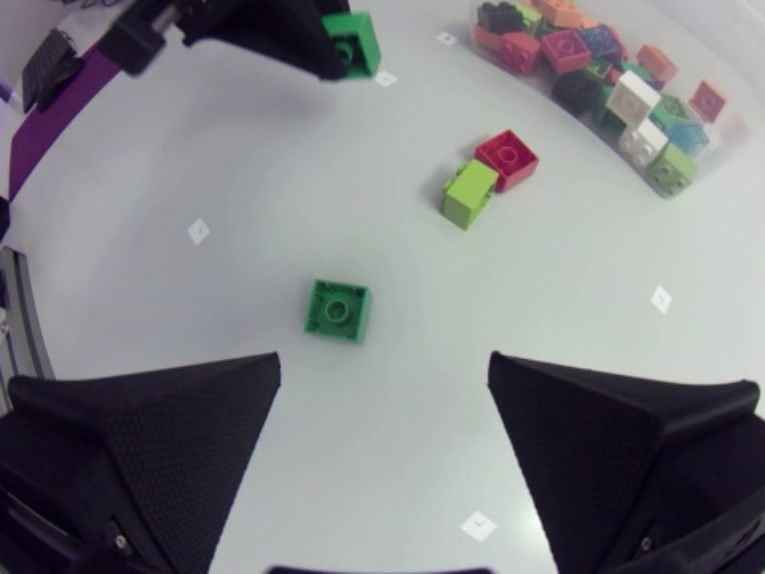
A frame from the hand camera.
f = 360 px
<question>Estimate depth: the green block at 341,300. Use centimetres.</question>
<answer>about 19.9 centimetres</answer>
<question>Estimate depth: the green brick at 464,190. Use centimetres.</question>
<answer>about 20.7 centimetres</answer>
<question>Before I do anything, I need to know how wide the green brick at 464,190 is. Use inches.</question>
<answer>about 1.0 inches</answer>
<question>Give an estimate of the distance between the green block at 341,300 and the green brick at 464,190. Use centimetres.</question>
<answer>about 9.5 centimetres</answer>
